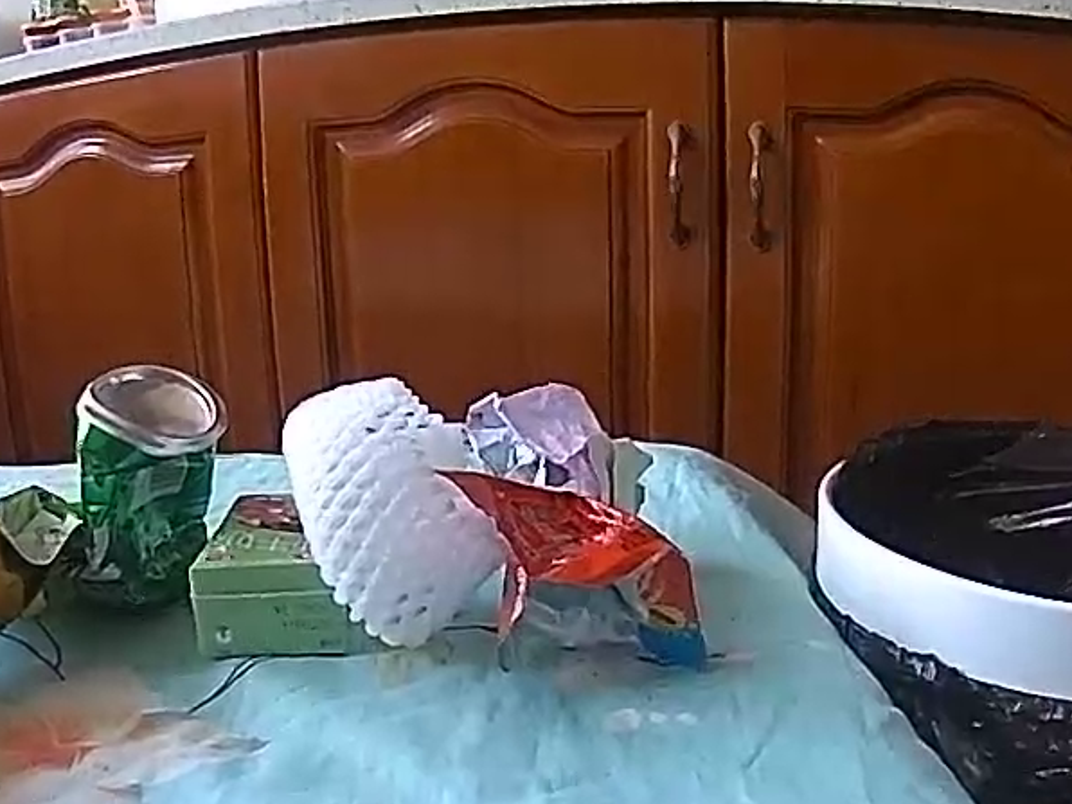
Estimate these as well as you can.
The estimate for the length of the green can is 88 mm.
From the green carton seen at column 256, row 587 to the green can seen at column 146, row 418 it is 76 mm.
